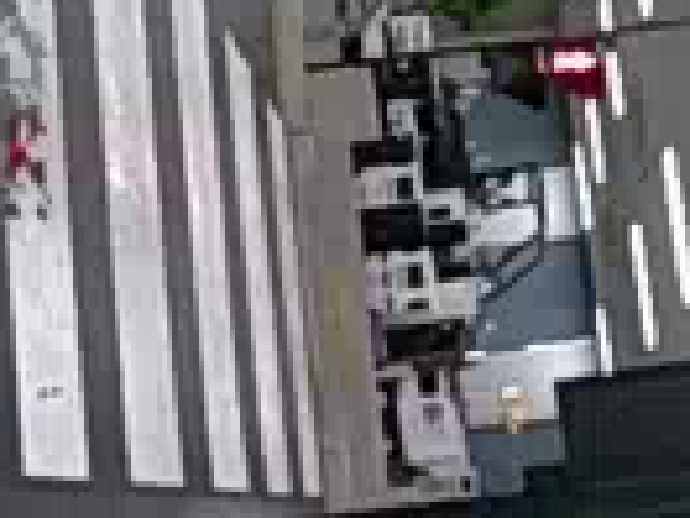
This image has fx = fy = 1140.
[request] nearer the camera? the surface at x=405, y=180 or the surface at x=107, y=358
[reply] the surface at x=107, y=358
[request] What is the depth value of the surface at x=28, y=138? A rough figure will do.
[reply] 2.9 meters
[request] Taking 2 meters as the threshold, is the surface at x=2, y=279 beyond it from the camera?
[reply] yes
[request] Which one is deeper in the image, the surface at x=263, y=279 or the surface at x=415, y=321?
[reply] the surface at x=415, y=321
